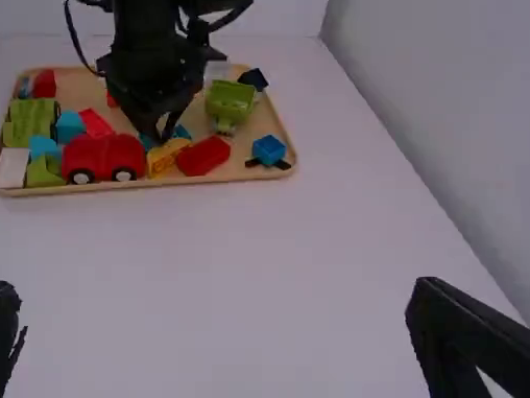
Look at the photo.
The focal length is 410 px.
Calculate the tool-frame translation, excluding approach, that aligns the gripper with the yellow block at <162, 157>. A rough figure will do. It's 6 centimeters to the left and 14 centimeters down in the gripper's frame.
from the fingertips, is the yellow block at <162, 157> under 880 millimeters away Yep.
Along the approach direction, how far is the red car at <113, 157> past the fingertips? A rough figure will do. About 36 centimeters.
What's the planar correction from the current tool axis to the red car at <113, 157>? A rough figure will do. To center the red car at <113, 157> on the tool axis, the gripper moves 12 centimeters to the left and 14 centimeters down.
